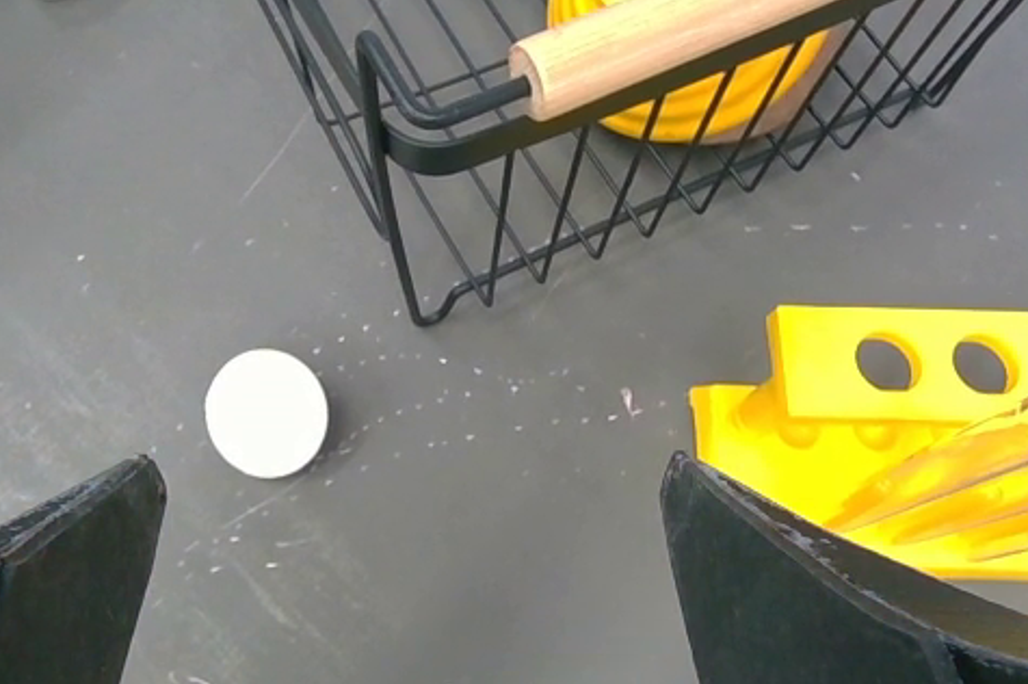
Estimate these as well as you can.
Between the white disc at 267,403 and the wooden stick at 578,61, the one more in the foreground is the wooden stick.
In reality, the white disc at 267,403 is two inches wide.
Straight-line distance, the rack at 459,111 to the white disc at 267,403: eight inches.
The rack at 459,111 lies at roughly seven inches from the camera.
